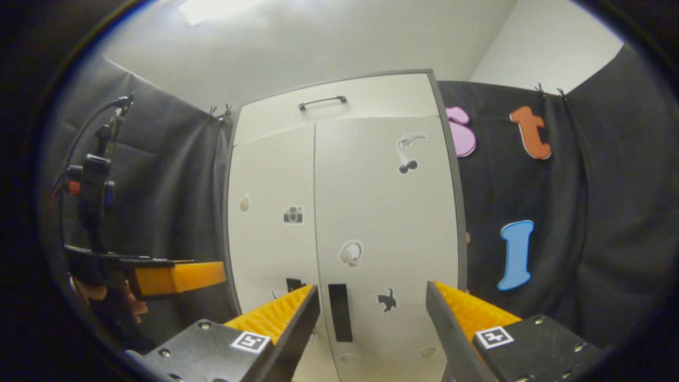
Would the spot at pixel (352,264) be more than 75 cm from the camera in this shot? Format: JSON
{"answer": false}

distance camera the spot at pixel (482,172)
I need it in centimeters. Format: JSON
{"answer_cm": 66.5}

Between the spot at pixel (227,98) and the spot at pixel (250,301), which is nearer the lens? Format: JSON
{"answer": "spot at pixel (250,301)"}

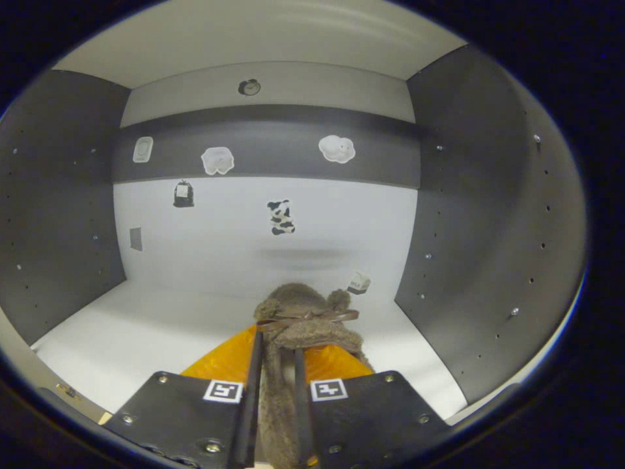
Would the spot at pixel (250,133) be more than 40 cm from the camera in this shot? Format: JSON
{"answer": false}

distance camera the spot at pixel (258,96)
I need it in centimeters. Format: JSON
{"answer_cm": 22.3}

Between the spot at pixel (413,333) and the spot at pixel (415,215), which is nearer the lens? Format: JSON
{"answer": "spot at pixel (413,333)"}

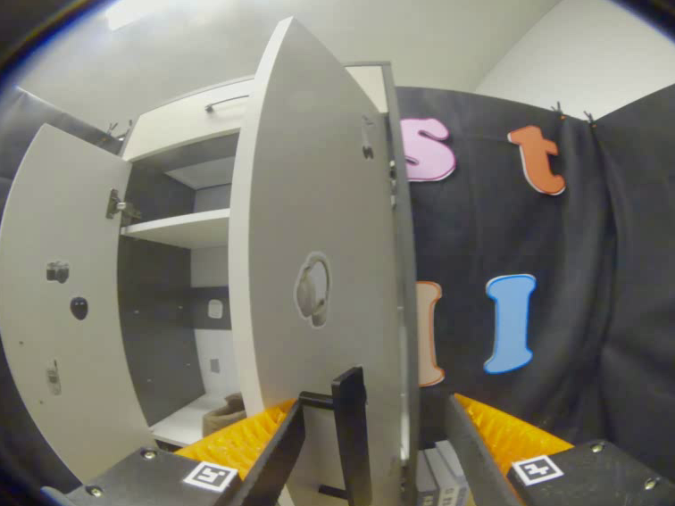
Would the spot at pixel (469,243) be more than 100 cm from the camera in this shot? Format: JSON
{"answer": false}

distance camera the spot at pixel (417,196)
I need it in centimeters. Format: JSON
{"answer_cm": 74.3}

Between the spot at pixel (257,97) and the spot at pixel (542,259), which is nearer the lens? Format: JSON
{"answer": "spot at pixel (257,97)"}

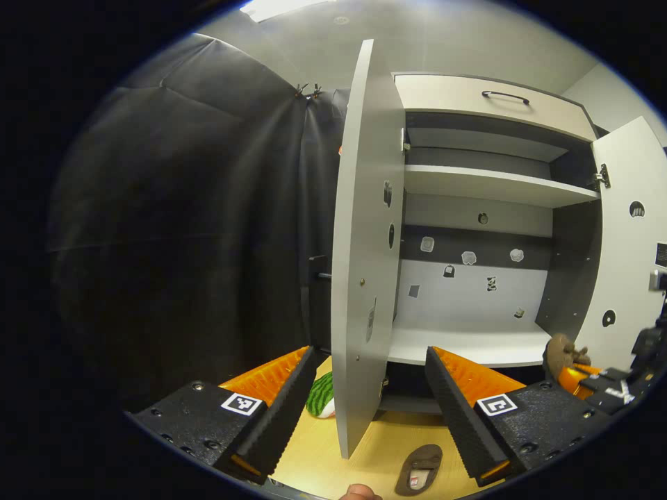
Would the spot at pixel (447,345) be more than 20 cm from the camera in this shot? Format: JSON
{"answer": true}

distance camera the spot at pixel (349,117)
I need it in centimeters. Format: JSON
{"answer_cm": 17.6}

Between the spot at pixel (498,123) and the spot at pixel (233,234), which is nearer the lens? Format: JSON
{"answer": "spot at pixel (498,123)"}

